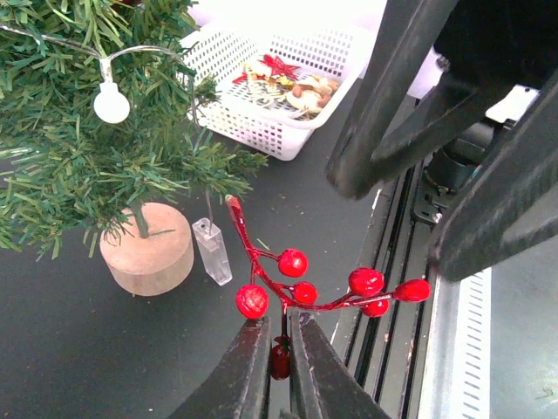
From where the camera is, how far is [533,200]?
0.066 metres

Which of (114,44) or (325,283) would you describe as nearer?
(114,44)

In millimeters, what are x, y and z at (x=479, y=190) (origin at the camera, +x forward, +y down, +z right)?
(68, -4, 40)

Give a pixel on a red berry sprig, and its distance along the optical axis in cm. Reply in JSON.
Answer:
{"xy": [294, 262], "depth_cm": 9.6}

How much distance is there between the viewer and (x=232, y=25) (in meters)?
0.625

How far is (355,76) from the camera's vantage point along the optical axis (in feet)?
1.777

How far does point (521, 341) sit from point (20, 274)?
58.1 cm

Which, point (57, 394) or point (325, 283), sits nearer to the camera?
point (57, 394)

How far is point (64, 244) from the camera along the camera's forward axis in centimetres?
40.4

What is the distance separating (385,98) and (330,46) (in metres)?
0.661

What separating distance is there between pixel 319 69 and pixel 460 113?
646mm

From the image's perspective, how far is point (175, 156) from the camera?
0.211m

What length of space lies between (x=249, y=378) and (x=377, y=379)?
34.9 cm

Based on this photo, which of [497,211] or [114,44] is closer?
[497,211]

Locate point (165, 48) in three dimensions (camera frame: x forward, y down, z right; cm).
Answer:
(17.6, -8.5, -5.9)

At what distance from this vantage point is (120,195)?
0.176 meters

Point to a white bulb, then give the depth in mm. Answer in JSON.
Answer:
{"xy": [112, 103], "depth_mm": 159}

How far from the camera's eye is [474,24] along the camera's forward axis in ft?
0.328

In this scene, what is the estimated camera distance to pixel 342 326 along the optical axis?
1.285ft
